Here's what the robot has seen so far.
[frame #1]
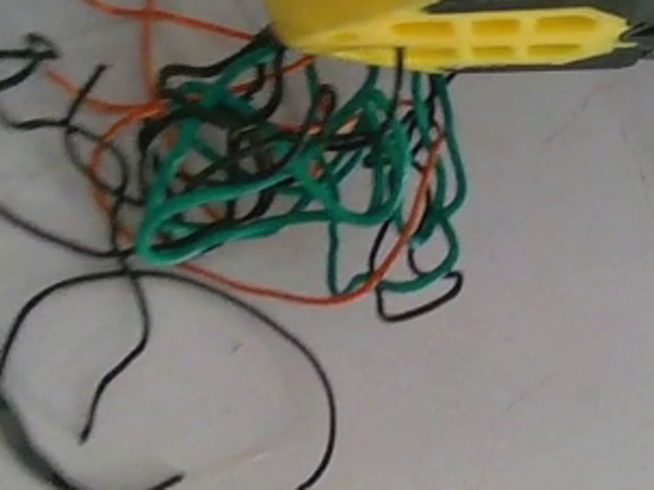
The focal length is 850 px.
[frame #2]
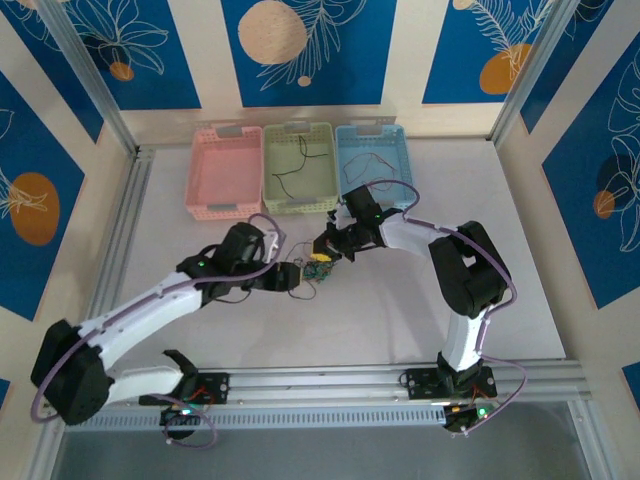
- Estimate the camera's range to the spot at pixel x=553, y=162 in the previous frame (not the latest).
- 28.1 centimeters
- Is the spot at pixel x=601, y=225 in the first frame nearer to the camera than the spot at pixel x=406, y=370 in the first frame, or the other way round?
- the spot at pixel x=406, y=370 in the first frame
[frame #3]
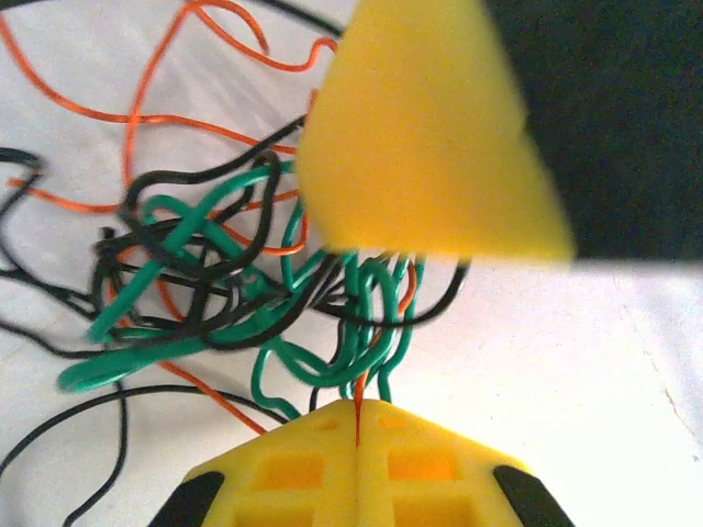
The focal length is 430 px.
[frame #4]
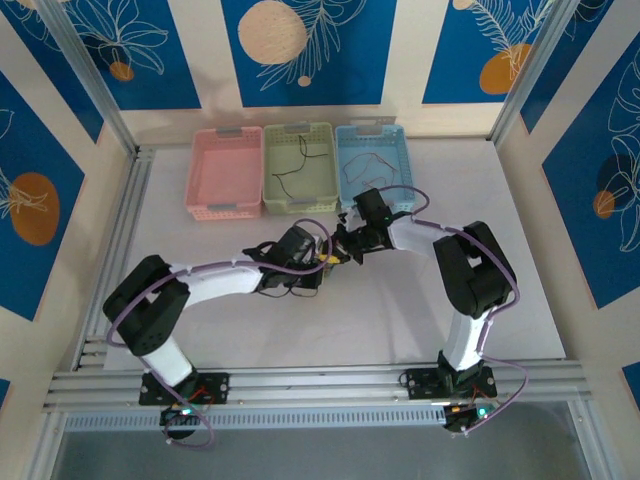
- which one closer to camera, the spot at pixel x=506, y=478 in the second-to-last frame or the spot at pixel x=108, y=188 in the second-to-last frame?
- the spot at pixel x=506, y=478 in the second-to-last frame
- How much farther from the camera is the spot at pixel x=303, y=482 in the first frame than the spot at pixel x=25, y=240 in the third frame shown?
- 11.9 centimeters
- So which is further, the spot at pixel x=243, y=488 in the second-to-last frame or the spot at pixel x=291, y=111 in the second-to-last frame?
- the spot at pixel x=291, y=111 in the second-to-last frame
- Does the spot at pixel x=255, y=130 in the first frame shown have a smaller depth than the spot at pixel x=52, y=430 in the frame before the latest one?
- no
